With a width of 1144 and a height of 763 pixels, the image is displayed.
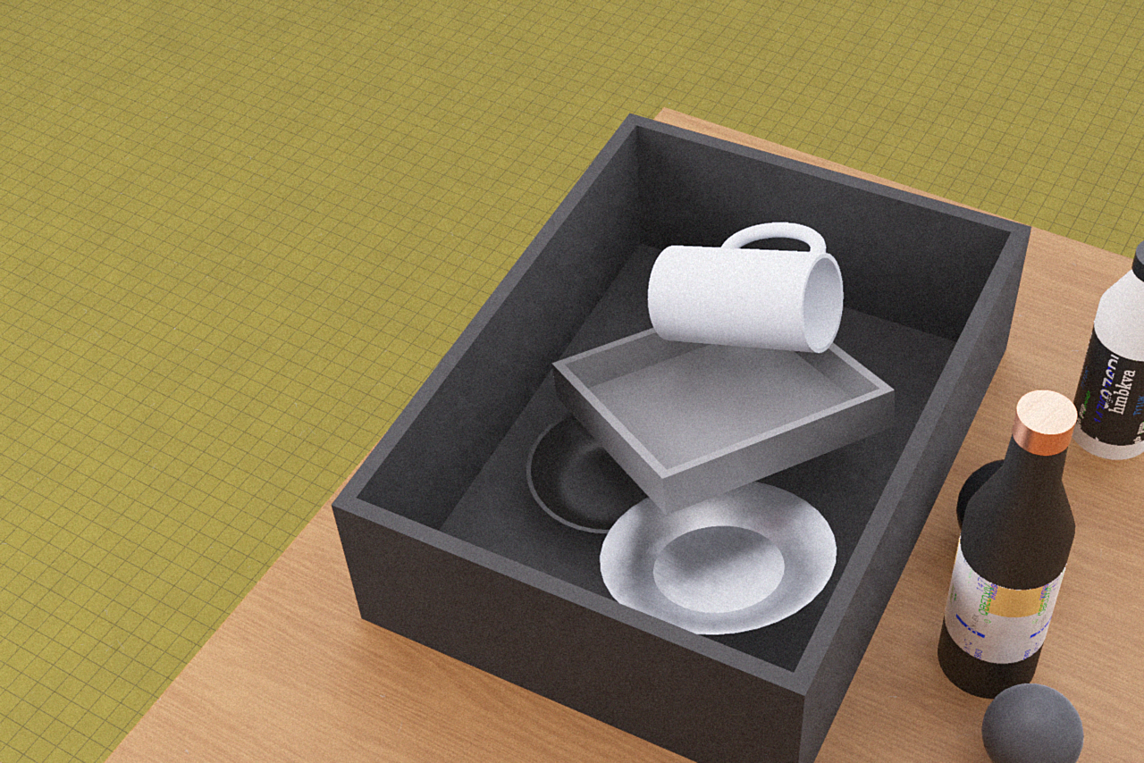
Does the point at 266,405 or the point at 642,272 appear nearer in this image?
the point at 642,272

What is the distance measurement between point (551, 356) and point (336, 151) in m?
1.220

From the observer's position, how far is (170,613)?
1796 mm

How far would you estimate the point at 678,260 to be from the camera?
1.103 meters

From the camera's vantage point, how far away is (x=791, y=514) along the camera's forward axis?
1.045 meters

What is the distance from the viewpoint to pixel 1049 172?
7.225 ft

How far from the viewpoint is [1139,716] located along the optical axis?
0.975m

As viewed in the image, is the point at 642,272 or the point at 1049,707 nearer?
the point at 1049,707

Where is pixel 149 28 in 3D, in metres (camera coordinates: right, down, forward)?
(-0.659, -0.551, 2.542)

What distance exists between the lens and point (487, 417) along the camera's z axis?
1108mm

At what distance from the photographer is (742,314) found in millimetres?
1070

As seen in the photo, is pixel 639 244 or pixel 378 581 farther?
pixel 639 244

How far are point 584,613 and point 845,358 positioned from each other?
290mm

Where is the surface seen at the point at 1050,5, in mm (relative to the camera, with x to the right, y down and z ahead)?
(721, -566, 2453)

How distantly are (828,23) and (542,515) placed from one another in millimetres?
1549

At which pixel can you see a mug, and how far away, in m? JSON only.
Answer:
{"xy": [749, 293], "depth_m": 1.065}

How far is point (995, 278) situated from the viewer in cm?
106.0

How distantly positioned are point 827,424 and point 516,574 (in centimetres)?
24.2

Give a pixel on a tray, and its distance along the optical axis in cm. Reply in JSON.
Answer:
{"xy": [717, 410], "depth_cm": 110.2}
